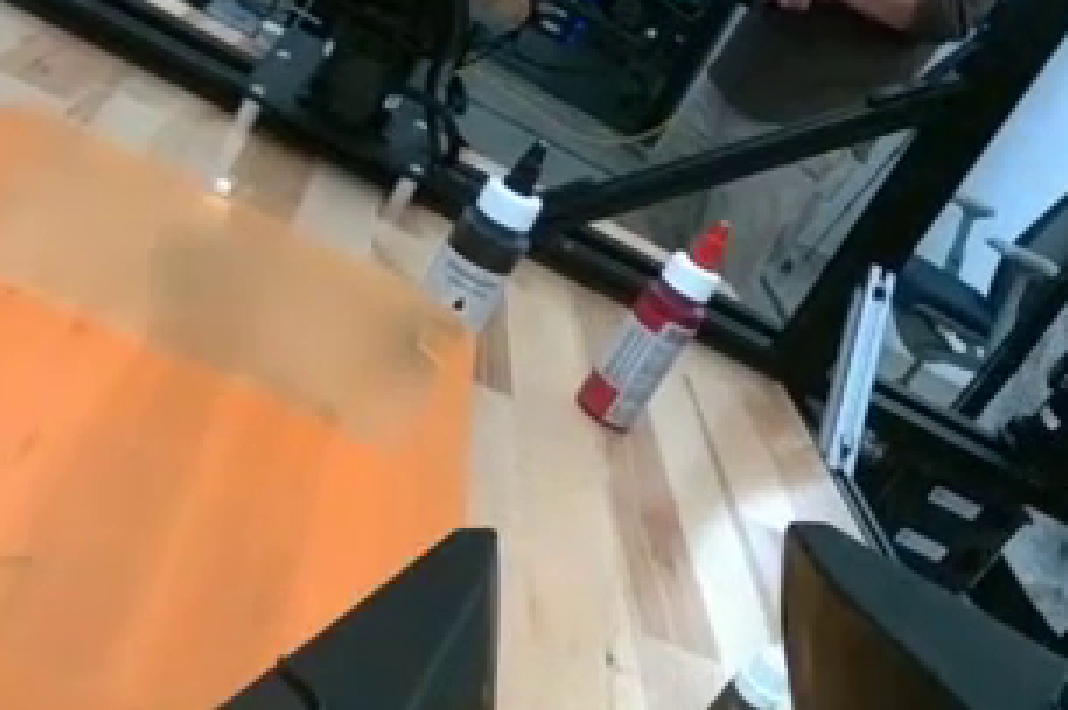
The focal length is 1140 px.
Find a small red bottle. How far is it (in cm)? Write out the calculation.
Position in the image: (621, 386)
Edges: (596, 419), (727, 229)
Size in the image = √((727 − 596)² + (419 − 229)²) = 231 px
Actual size ≈ 12.4 cm
Distance = focal length × actual size / size in the image = 1140 × 12.4 / 231 = 61.2 cm
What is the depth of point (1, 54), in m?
0.62
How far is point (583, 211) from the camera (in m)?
0.79
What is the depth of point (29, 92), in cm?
60.1
